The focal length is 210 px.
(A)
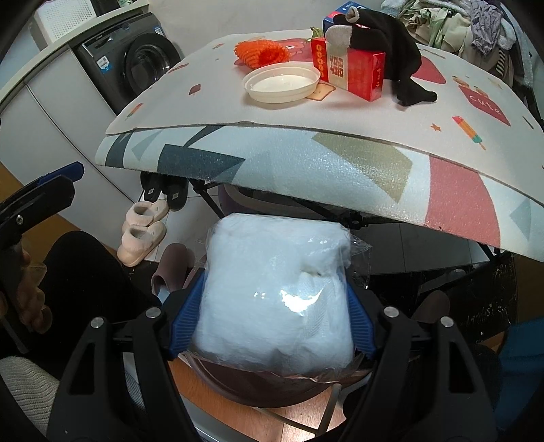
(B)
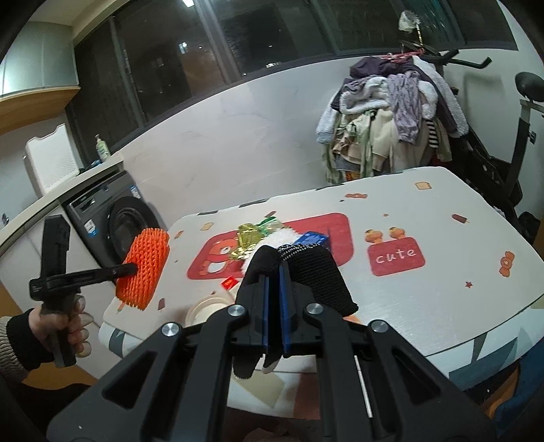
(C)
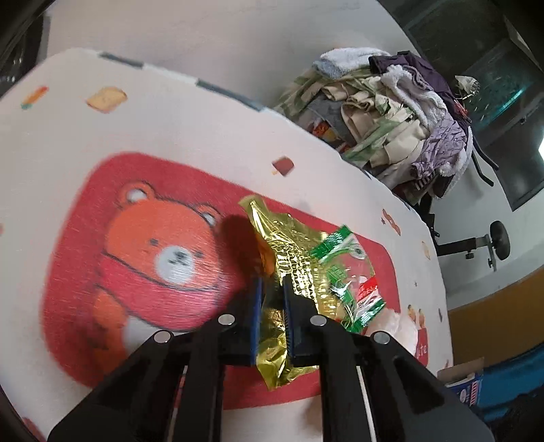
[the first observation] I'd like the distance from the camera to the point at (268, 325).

The point at (268, 325) appears at a camera distance of 8.2 cm.

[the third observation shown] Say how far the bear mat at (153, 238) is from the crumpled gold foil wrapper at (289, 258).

The bear mat at (153, 238) and the crumpled gold foil wrapper at (289, 258) are 9.4 cm apart.

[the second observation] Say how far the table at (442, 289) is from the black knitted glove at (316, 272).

The table at (442, 289) and the black knitted glove at (316, 272) are 23.4 cm apart.

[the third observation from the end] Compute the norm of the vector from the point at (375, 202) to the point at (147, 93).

A straight line from the point at (375, 202) to the point at (147, 93) would be 51.1 cm long.

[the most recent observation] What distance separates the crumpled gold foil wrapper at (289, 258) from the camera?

Seen from the camera, the crumpled gold foil wrapper at (289, 258) lies at a depth of 13.7 cm.

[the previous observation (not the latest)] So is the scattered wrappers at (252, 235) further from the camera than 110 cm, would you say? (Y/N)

N

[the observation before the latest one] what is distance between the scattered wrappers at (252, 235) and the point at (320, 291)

The estimated distance from the point at (320, 291) to the scattered wrappers at (252, 235) is 33.7 cm.

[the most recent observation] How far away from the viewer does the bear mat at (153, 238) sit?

From where the picture was taken, the bear mat at (153, 238) is about 12.7 cm away.

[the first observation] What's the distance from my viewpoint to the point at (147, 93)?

From where the picture was taken, the point at (147, 93) is about 36.0 cm away.

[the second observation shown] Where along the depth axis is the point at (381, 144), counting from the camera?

Measured from the camera, the point at (381, 144) is 68.1 cm away.

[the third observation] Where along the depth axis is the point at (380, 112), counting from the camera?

The distance between the lens and the point at (380, 112) is 51.8 cm.

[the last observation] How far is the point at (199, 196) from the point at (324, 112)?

The direct distance between the point at (199, 196) and the point at (324, 112) works out to 68.0 cm.

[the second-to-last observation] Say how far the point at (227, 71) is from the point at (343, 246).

Straight-line distance, the point at (227, 71) to the point at (343, 246): 132.8 cm.

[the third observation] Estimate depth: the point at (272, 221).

As far as I can tell, the point at (272, 221) is 14.6 cm from the camera.

